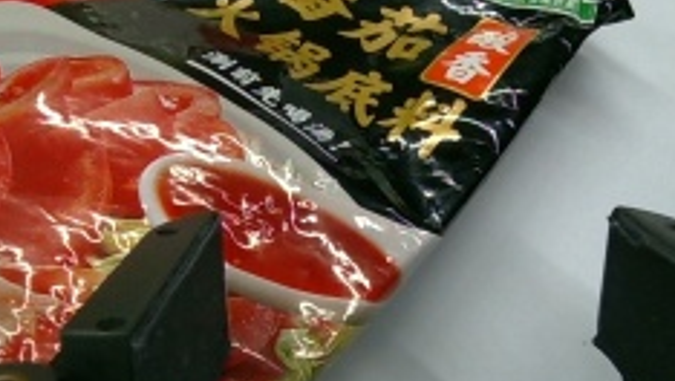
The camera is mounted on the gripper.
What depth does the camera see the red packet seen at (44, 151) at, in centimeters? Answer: Roughly 11.7 centimeters.
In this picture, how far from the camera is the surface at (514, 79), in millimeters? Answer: Roughly 147 millimeters.
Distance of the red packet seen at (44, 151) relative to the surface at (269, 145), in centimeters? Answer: Roughly 4.1 centimeters.
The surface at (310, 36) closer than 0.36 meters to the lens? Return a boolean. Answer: True
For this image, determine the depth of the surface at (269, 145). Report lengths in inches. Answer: Roughly 5.0 inches.
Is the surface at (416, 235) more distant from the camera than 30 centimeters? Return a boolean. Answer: False
